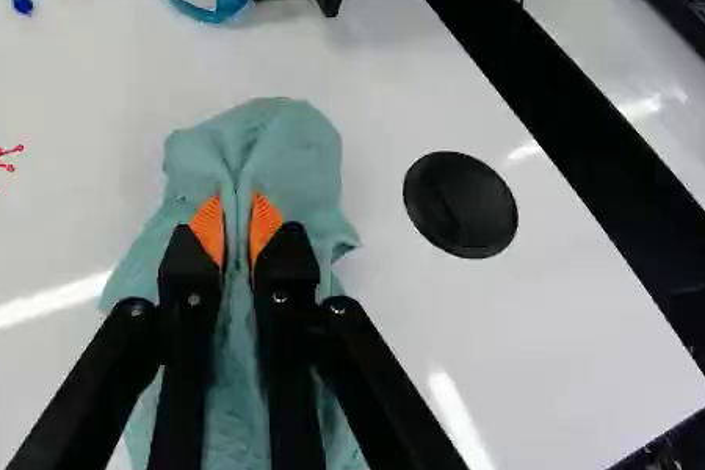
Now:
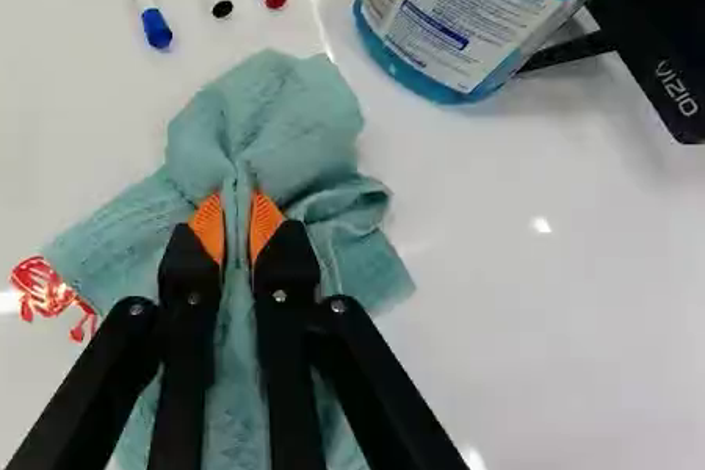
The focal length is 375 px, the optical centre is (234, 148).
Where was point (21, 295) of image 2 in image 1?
out of view
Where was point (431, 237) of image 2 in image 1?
[195, 98]
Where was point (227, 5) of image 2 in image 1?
out of view
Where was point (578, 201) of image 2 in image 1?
[289, 66]
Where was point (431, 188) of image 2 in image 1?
[198, 72]
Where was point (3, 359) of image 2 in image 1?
out of view
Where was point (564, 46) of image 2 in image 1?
out of view
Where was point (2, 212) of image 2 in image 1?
out of view
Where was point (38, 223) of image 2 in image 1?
out of view
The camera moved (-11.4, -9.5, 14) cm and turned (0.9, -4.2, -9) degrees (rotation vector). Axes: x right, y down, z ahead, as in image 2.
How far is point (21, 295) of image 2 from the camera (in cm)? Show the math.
In image 1: out of view, so can't triangulate
Depth ≈ 19.8 cm
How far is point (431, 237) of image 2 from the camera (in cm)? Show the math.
In image 1: (195, 98)
Lens distortion: small
Without the rotation = (195, 98) rotated by (-0.9, 4.2, 9) degrees = (230, 101)
Disparity in x = 230 − 431 = -201 px
Pixels from centre = 230 − 234 = -4 px
Depth = (focal length × move right − pixels from centre × move ahead) ÷ disparity = (375 × (-11.4) − (-4) × 14) ÷ (-201) = (-4275 − (-56)) ÷ (-201) = -4219 ÷ (-201) = 21.0 cm
